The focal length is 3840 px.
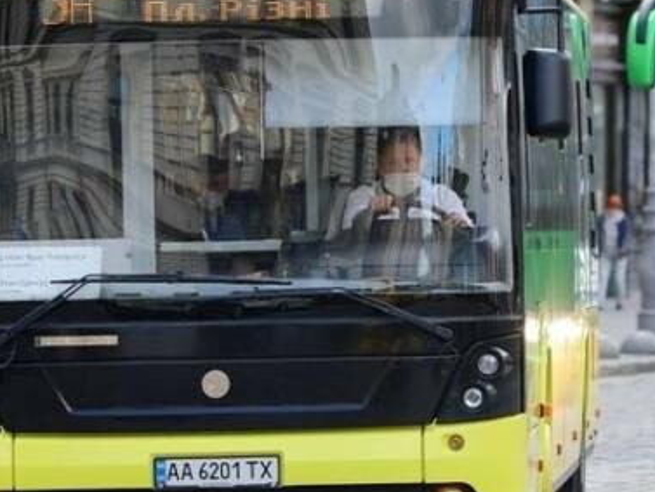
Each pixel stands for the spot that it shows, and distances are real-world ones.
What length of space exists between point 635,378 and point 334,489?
22.5 m

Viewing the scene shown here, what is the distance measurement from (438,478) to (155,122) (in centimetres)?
164

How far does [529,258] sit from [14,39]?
2058 millimetres

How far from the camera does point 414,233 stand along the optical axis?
13.8 metres

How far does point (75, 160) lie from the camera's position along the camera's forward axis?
45.5 feet

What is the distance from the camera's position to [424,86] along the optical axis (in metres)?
13.8

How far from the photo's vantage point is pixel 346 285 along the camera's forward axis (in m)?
13.6

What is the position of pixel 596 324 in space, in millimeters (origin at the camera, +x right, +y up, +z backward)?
(1365, -397, -19464)

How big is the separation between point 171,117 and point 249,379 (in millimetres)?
1006

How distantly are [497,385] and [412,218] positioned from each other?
26.4 inches

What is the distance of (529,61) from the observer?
13892 millimetres

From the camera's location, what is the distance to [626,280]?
5658 centimetres

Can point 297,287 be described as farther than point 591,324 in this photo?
No

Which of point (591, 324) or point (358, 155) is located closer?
point (358, 155)

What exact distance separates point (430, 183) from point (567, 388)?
9.23ft

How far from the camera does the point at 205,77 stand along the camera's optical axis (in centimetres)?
1383

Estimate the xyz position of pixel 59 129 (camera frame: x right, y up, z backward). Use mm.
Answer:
(-967, 421, -13915)

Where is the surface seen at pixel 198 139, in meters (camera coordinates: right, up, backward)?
(-0.46, 0.38, -13.77)

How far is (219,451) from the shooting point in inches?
535

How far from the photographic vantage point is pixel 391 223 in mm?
13733
